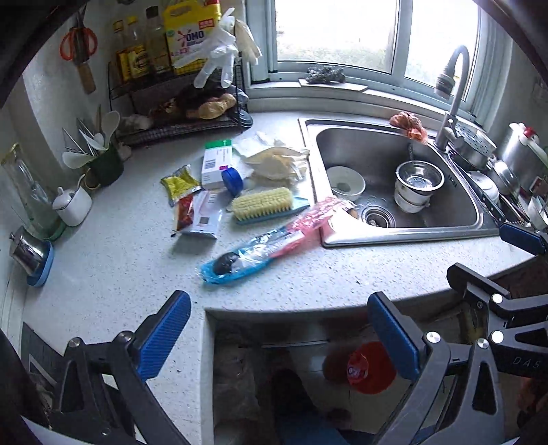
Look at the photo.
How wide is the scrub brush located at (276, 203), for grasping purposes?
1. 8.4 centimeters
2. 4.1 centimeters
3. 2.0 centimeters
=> 2
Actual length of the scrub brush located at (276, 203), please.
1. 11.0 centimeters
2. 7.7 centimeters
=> 1
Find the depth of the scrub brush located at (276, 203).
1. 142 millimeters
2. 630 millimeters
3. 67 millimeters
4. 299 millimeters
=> 4
